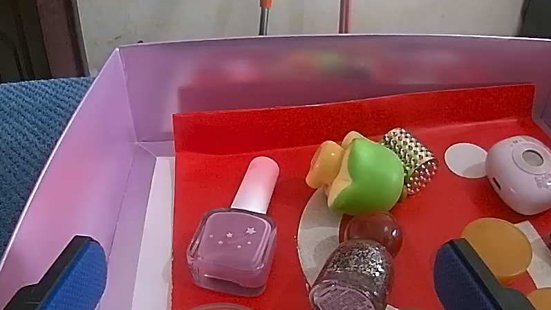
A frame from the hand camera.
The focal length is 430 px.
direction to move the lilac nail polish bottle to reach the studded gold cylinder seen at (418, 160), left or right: right
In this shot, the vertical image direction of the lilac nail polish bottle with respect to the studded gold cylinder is down.
